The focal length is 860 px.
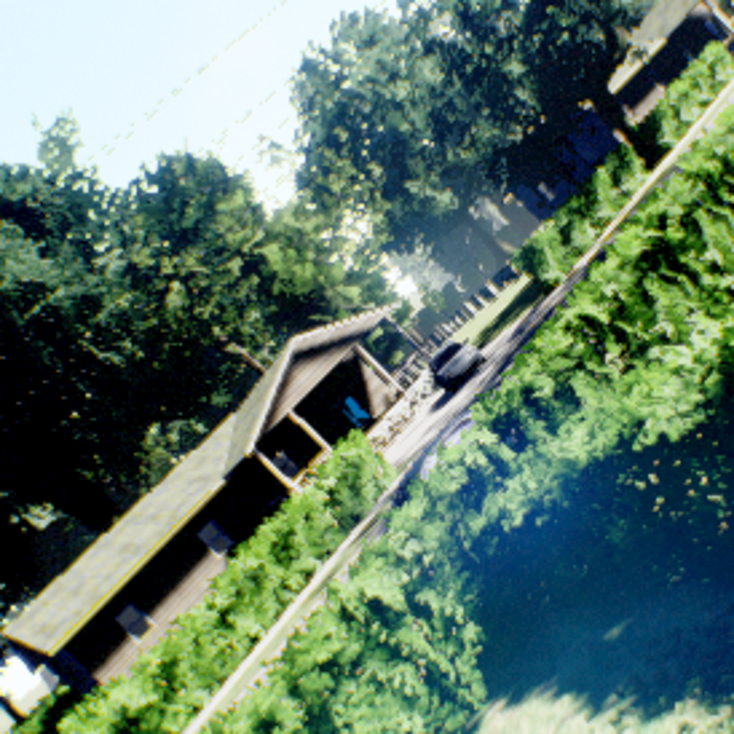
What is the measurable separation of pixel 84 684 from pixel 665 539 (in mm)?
39629

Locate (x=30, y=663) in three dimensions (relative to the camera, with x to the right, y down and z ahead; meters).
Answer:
(-16.80, 15.11, 45.80)

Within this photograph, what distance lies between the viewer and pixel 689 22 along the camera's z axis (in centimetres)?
6259

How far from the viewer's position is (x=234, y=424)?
47544 mm

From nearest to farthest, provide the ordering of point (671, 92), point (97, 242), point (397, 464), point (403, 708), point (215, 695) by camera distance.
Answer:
point (403, 708) → point (215, 695) → point (397, 464) → point (671, 92) → point (97, 242)

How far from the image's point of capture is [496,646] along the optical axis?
940 cm

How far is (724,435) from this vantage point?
6167 mm

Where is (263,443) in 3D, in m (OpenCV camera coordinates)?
(-4.93, 3.86, 43.98)

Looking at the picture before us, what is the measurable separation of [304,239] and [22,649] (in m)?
37.8

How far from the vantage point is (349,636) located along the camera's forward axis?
8843mm

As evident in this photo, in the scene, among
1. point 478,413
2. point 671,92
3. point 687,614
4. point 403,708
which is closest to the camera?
point 687,614

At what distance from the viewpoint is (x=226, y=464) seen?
42.3 m

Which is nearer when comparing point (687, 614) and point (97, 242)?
point (687, 614)

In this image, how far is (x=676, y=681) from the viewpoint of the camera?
666 cm

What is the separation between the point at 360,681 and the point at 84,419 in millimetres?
52378

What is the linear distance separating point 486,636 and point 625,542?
229cm

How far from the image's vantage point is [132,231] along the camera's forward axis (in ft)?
213

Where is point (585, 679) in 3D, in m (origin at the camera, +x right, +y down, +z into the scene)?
(2.10, 2.97, 7.93)

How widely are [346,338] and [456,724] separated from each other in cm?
3369

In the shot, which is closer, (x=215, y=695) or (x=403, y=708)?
(x=403, y=708)

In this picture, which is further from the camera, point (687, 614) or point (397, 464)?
point (397, 464)

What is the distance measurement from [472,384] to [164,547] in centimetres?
1701

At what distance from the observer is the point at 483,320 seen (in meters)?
54.9
